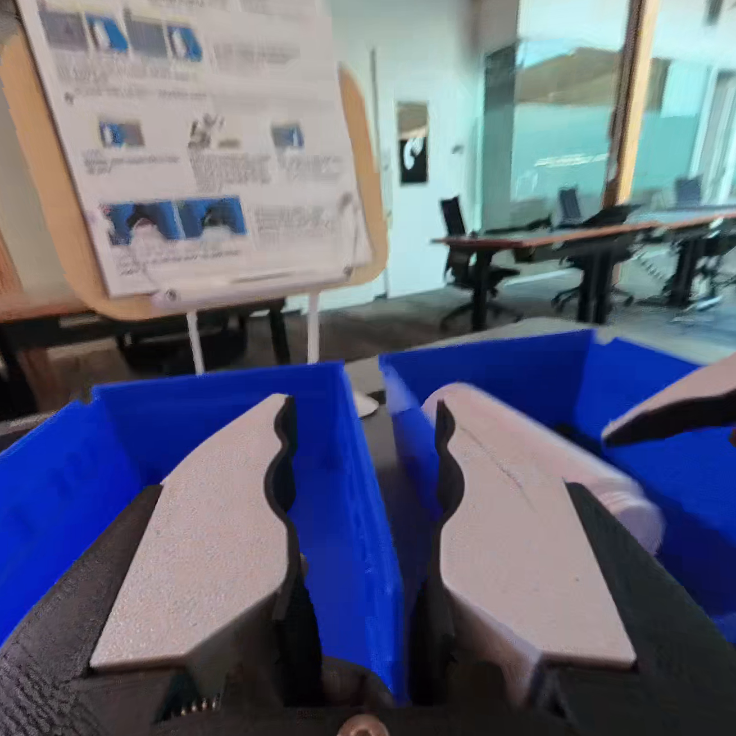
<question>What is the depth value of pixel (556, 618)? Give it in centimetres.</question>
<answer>6.1 cm</answer>
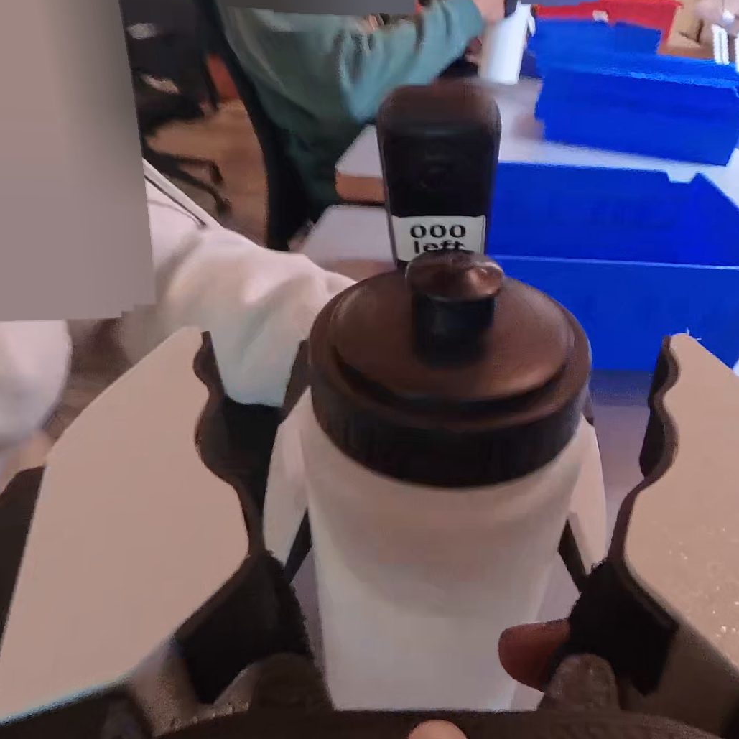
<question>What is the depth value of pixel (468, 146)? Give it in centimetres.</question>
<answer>20.5 cm</answer>
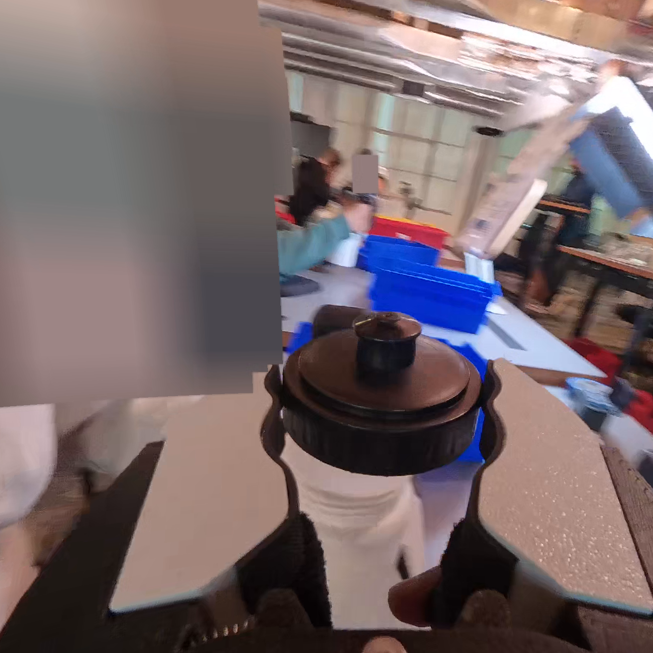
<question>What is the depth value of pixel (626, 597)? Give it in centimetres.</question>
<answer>5.0 cm</answer>
